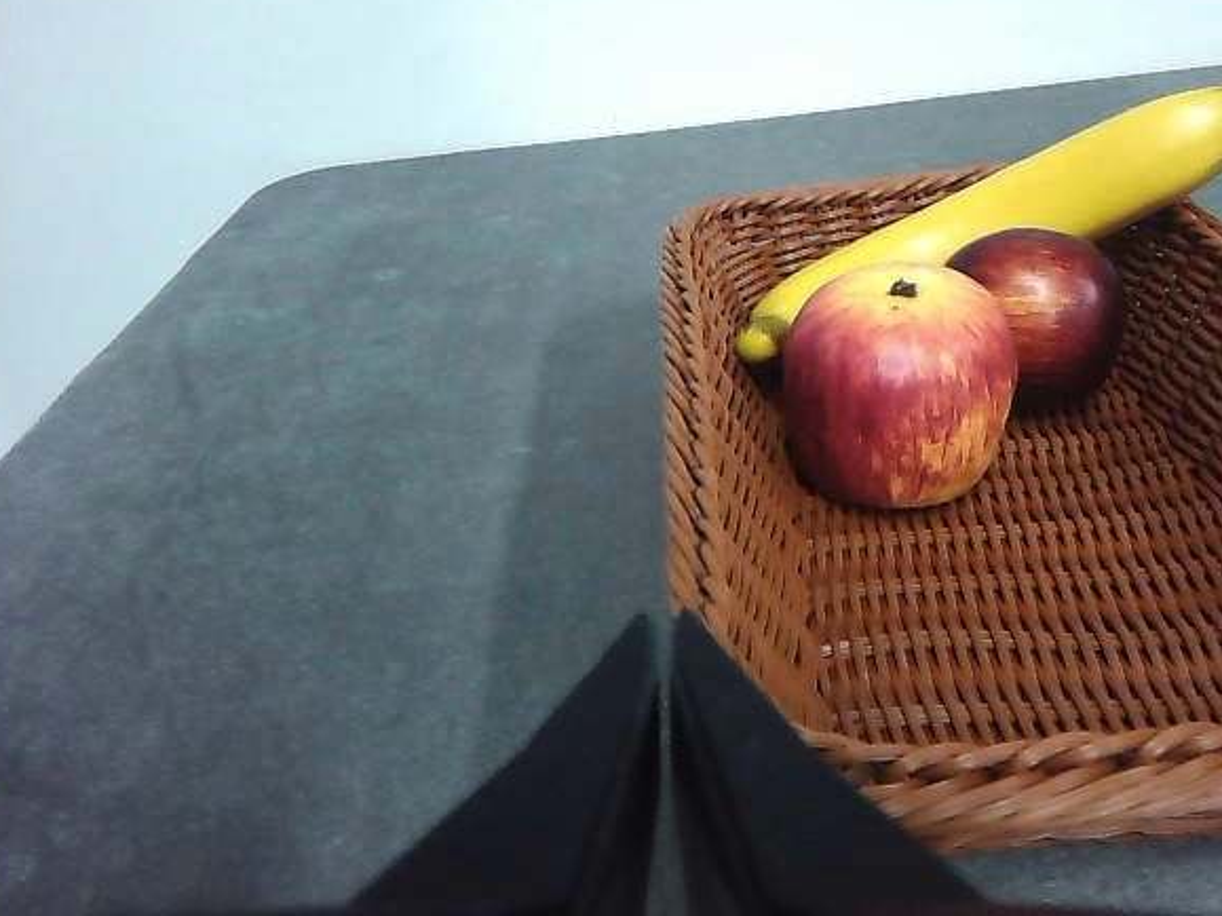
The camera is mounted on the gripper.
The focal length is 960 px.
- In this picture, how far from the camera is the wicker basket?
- From where the picture was taken, the wicker basket is about 25 cm away.
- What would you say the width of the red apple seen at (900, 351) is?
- The real-world width of the red apple seen at (900, 351) is close to 7 cm.
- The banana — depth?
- In camera coordinates, the banana has a depth of 33 cm.
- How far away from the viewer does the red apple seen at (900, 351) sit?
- The picture puts the red apple seen at (900, 351) at a depth of 27 cm.
